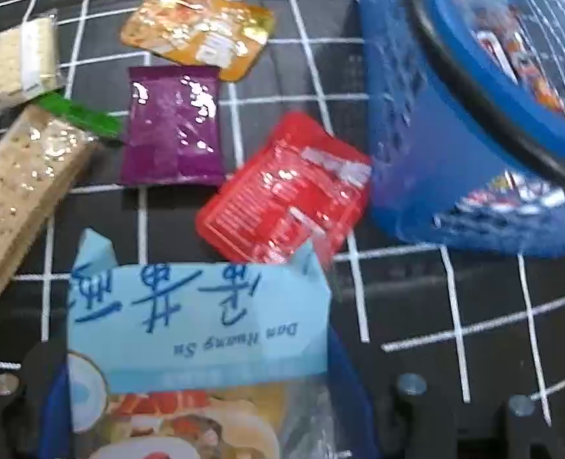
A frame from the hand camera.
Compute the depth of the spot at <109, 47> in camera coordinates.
230 mm

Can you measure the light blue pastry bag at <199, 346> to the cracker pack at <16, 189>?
157 mm

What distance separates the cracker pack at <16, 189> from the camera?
179 mm

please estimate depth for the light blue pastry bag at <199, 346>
92 mm

